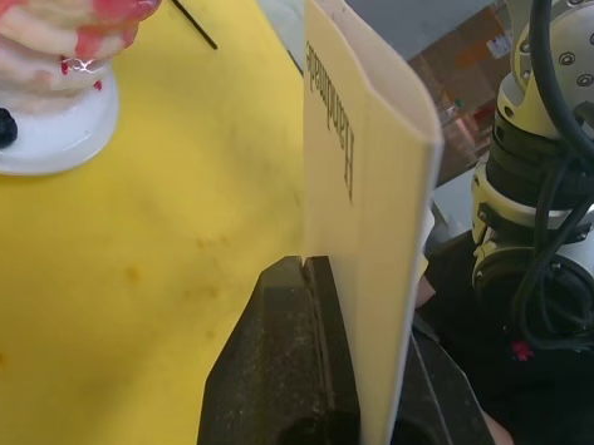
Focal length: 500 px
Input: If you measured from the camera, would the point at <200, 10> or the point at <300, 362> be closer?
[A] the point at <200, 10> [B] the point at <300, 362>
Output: B
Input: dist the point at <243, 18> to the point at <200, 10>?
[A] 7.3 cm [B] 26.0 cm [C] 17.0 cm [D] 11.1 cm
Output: A
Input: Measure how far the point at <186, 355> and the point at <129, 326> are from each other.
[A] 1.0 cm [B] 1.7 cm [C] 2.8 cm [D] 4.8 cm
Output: C
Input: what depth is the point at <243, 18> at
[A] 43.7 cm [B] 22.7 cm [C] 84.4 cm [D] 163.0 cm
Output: A
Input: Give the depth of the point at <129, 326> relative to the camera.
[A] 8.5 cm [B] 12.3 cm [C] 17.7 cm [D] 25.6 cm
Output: C
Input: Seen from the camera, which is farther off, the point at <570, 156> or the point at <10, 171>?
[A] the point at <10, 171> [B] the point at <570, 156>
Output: B
